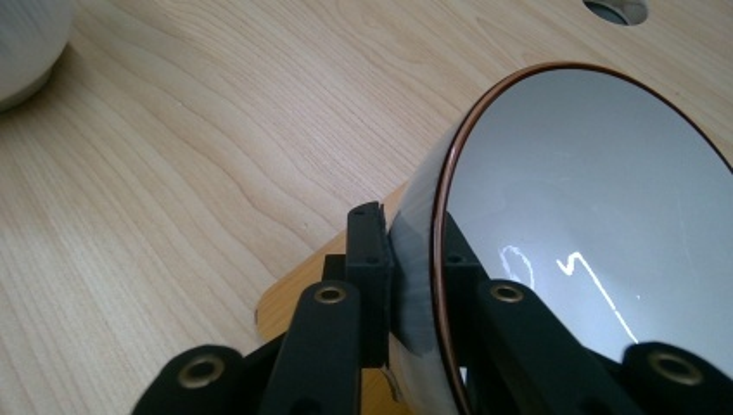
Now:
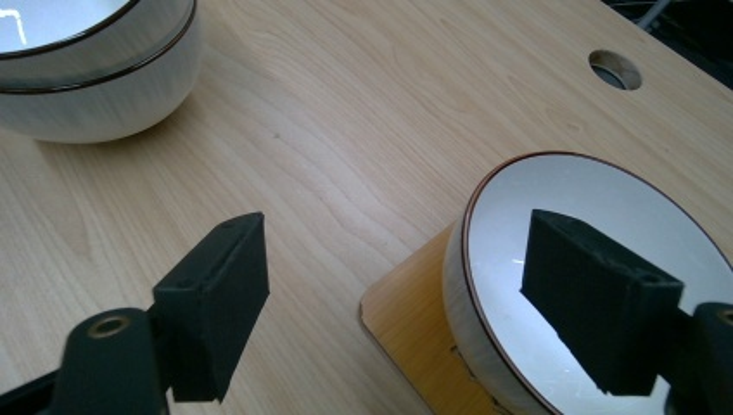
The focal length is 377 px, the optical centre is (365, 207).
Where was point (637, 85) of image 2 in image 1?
[641, 19]
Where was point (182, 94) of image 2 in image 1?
[38, 53]
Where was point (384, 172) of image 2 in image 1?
[312, 138]
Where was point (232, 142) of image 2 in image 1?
[127, 113]
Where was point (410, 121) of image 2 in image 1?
[349, 77]
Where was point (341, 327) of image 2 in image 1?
[241, 331]
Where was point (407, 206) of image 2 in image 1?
[337, 178]
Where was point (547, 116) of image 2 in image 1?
[523, 62]
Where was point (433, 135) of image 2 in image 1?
[376, 92]
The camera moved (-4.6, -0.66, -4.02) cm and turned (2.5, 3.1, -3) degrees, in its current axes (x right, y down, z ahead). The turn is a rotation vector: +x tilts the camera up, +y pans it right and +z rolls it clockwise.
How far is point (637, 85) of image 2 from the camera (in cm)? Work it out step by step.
In image 1: (641, 19)
Lens distortion: small
With the camera's turn undone = (641, 19) rotated by (-2.5, -3.1, 3) degrees = (614, 59)
Disparity in y = 59 - 85 = -26 px
Pixels from centre = 59 - 207 = -148 px
Depth = (focal length × move down - pixels from centre × move ahead) / disparity = (377 × (-0.66) - (-148) × (-4.02)) / (-26) = (-248.82 - 594.96) / (-26) = -843.78 / (-26) = 32.5 cm
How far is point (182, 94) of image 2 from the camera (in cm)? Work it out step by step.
In image 1: (38, 53)
Lens distortion: small
With the camera's turn undone = (38, 53) rotated by (-2.5, -3.1, 3) degrees = (16, 47)
Disparity in x = 16 - 182 = -166 px
Pixels from centre = 16 - 365 = -349 px
Depth = (focal length × move right - pixels from centre × move ahead) / disparity = (377 × (-4.6) - (-349) × (-4.02)) / (-166) = (-1734.2 - 1402.98) / (-166) = -3137.18 / (-166) = 18.9 cm
